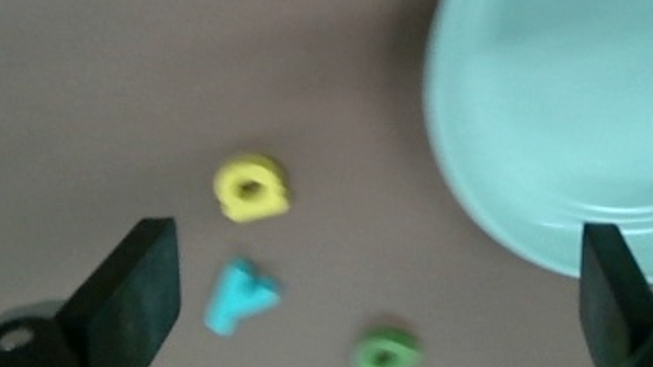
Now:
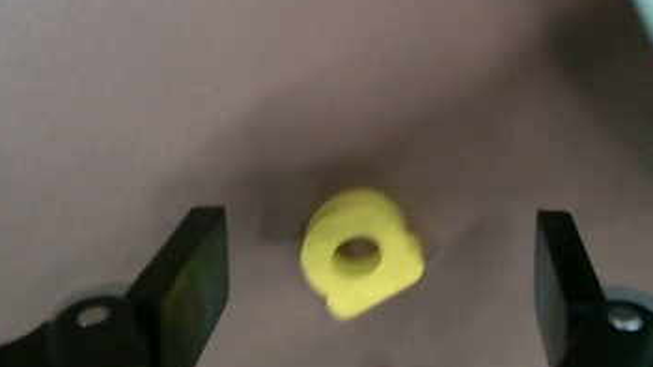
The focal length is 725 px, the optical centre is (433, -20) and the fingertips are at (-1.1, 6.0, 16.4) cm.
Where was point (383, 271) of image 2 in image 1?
[264, 203]
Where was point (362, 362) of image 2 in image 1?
[234, 246]
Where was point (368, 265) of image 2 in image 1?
[255, 197]
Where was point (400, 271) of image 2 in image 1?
[275, 205]
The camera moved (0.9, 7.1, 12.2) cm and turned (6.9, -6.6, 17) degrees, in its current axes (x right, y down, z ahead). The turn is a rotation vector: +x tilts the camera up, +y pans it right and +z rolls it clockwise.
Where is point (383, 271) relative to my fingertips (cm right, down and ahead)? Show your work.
In image 1: (264, 203)
Lens distortion: small
Corrected for the turn = (264, 203) rotated by (-6.9, 6.6, -17) degrees = (430, 327)
Disparity in y = 327 − 271 = 56 px
Pixels from centre = 327 − (-20) = 347 px
Depth = (focal length × move down − pixels from centre × move ahead) / disparity = (725 × 7.1 − 347 × 12.2) / 56 = (5147.5 − 4233.4) / 56 = 914.1 / 56 = 16.3 cm
Right of the camera = (x − centre x) × depth / focal length = (383 − 433) × 16.3 / 725 = -1.1 cm
Down from the camera = (y − centre y) × depth / focal length = (271 − (-20)) × 16.3 / 725 = 6.5 cm
Offset = (right, down, depth) − fingertips = (-1.1, 6.5, 16.3) − (-1.1, 6.0, 16.4) = (0.0, 0.5, -0.1) cm
Would the fingertips close on that exact spot? yes
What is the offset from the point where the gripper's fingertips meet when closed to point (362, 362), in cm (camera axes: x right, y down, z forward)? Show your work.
In image 1: (234, 246)
Lens distortion: small
Corrected for the turn = (234, 246) rotated by (-6.9, 6.6, -17) degrees = (414, 380)
Disparity in x = 414 − 362 = 52 px
Pixels from centre = 414 − 433 = -19 px
Depth = (focal length × move right − pixels from centre × move ahead) / disparity = (725 × 0.9 − (-19) × 12.2) / 52 = (652.5 − (-231.8)) / 52 = 884.3 / 52 = 17.0 cm
Right of the camera = (x − centre x) × depth / focal length = (362 − 433) × 17.0 / 725 = -1.7 cm
Down from the camera = (y − centre y) × depth / focal length = (362 − (-20)) × 17.0 / 725 = 9.0 cm
Offset = (right, down, depth) − fingertips = (-1.7, 9.0, 17.0) − (-1.1, 6.0, 16.4) = (-0.6, 3.0, 0.6) cm
Would the fingertips close on that exact spot? no
